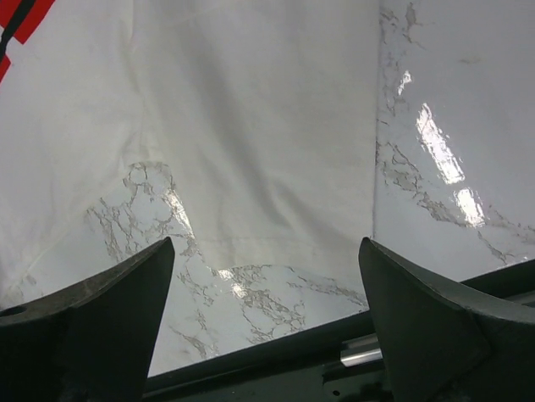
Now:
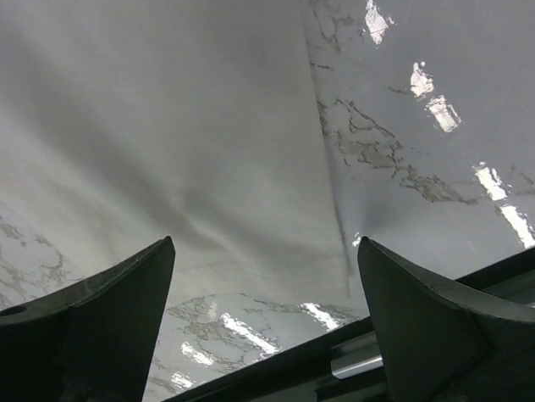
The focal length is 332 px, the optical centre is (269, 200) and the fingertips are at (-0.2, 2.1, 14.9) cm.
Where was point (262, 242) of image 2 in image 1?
[318, 227]
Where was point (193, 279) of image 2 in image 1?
[262, 248]
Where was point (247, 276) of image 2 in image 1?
[301, 252]
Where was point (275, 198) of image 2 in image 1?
[334, 196]
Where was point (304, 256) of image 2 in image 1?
[344, 244]
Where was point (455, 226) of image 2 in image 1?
[450, 241]
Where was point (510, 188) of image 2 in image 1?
[489, 220]
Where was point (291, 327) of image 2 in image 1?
[318, 307]
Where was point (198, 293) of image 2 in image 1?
[261, 260]
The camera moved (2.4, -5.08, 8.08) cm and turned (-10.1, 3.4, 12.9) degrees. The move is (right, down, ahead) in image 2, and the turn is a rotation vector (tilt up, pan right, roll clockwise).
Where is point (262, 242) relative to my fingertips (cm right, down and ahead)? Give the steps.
Same point in image 1: (318, 227)
Lens distortion: small
Corrected for the turn = (318, 227) rotated by (10.1, -3.4, -12.9) degrees = (296, 159)
Shift in y = 159 − 242 = -83 px
Pixels from centre = 159 − 200 = -41 px
Depth = (focal length × move down − pixels from centre × move ahead) / shift = (332 × (-5.08) − (-41) × 8.08) / (-83) = (-1686.56 − (-331.28)) / (-83) = -1355.28 / (-83) = 16.3 cm
Right of the camera = (x − centre x) × depth / focal length = (262 − 269) × 16.3 / 332 = -0.3 cm
Down from the camera = (y − centre y) × depth / focal length = (242 − 200) × 16.3 / 332 = 2.1 cm
From the fingertips = (right, down, depth) − fingertips = (-0.3, 2.1, 16.3) − (-0.2, 2.1, 14.9) = (-0.1, 0.0, 1.4) cm
Between the fingers? maybe
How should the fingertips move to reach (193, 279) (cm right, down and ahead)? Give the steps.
Same point in image 1: (262, 248)
Lens distortion: small
Corrected for the turn = (262, 248) rotated by (10.1, -3.4, -12.9) degrees = (247, 192)
Shift in y = 192 − 279 = -87 px
Pixels from centre = 192 − 200 = -8 px
Depth = (focal length × move down − pixels from centre × move ahead) / shift = (332 × (-5.08) − (-8) × 8.08) / (-87) = (-1686.56 − (-64.64)) / (-87) = -1621.92 / (-87) = 18.6 cm
Right of the camera = (x − centre x) × depth / focal length = (193 − 269) × 18.6 / 332 = -4.3 cm
Down from the camera = (y − centre y) × depth / focal length = (279 − 200) × 18.6 / 332 = 4.4 cm
From the fingertips = (right, down, depth) − fingertips = (-4.3, 4.4, 18.6) − (-0.2, 2.1, 14.9) = (-4.1, 2.3, 3.7) cm
Between the fingers? no
